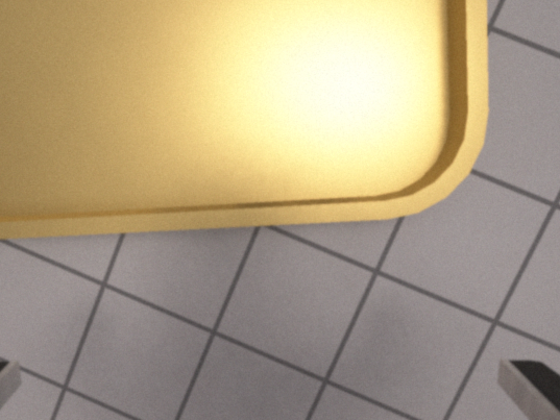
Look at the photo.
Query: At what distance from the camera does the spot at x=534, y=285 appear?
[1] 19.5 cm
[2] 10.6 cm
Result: [1] 19.5 cm
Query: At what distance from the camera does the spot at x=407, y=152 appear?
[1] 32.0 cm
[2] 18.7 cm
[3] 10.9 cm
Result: [2] 18.7 cm
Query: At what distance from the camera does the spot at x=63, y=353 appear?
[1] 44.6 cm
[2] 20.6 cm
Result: [2] 20.6 cm
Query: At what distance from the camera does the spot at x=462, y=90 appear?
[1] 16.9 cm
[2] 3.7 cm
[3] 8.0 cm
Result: [1] 16.9 cm
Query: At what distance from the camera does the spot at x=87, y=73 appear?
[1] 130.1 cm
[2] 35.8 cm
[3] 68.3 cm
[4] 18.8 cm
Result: [4] 18.8 cm
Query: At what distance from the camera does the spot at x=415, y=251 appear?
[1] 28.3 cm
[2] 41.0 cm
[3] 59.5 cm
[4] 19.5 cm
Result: [4] 19.5 cm
